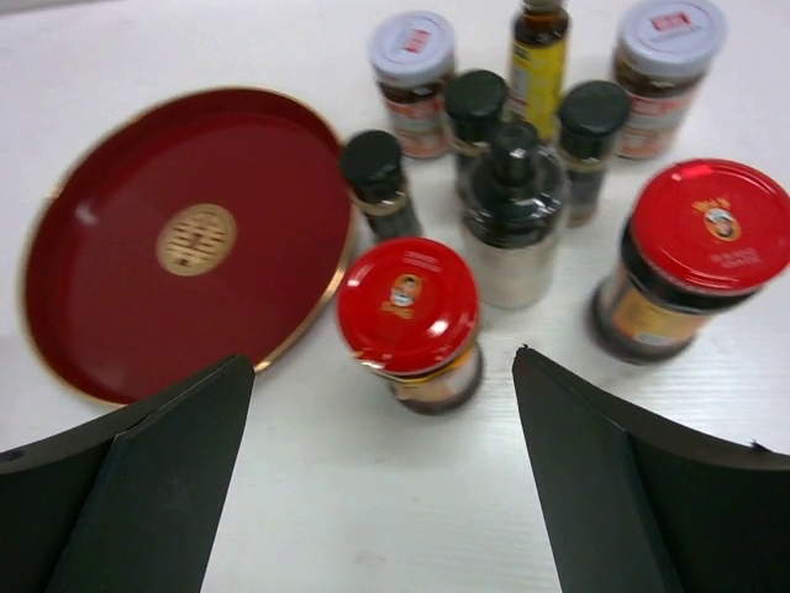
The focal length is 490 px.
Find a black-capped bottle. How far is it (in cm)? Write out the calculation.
Position in the image: (516, 206)
Opposite edges: (466, 208), (565, 222)
Apparent size = √((565 − 466)² + (222 − 208)²) = 100 px
True size ≈ 5.6 cm
Distance = focal length × true size / apparent size = 490 × 5.6 / 100 = 27.4 cm
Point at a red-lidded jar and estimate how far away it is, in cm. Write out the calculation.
Position in the image: (407, 297)
Opposite edges: (341, 331), (479, 322)
Apparent size = √((479 − 341)² + (331 − 322)²) = 138 px
True size ≈ 6.3 cm
Distance = focal length × true size / apparent size = 490 × 6.3 / 138 = 22.4 cm
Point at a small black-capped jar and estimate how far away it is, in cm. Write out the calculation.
Position in the image: (372, 159)
Opposite edges: (352, 194), (407, 179)
Apparent size = √((407 − 352)² + (194 − 179)²) = 57 px
True size ≈ 3.5 cm
Distance = focal length × true size / apparent size = 490 × 3.5 / 57 = 30.1 cm
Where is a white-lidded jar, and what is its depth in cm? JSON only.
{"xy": [412, 46], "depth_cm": 33.4}
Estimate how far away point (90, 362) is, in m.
0.39
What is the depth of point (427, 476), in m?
0.32
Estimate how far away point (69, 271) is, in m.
0.43
